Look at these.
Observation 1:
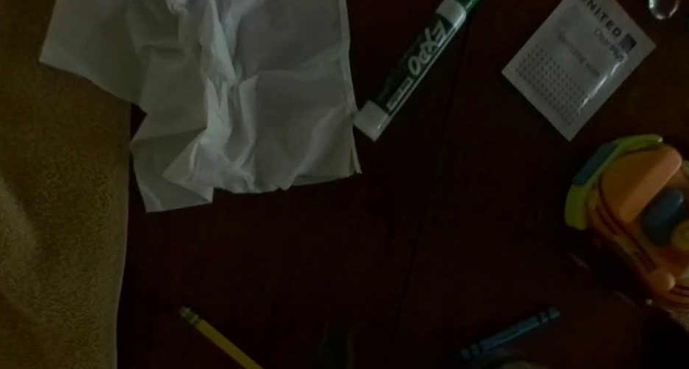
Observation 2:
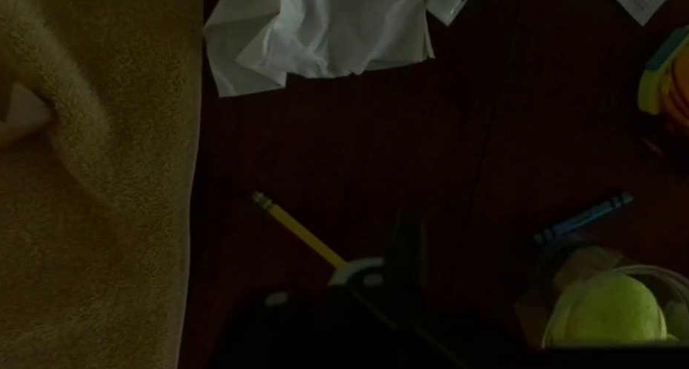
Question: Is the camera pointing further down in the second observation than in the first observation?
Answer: Yes

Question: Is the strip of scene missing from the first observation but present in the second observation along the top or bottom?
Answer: Bottom

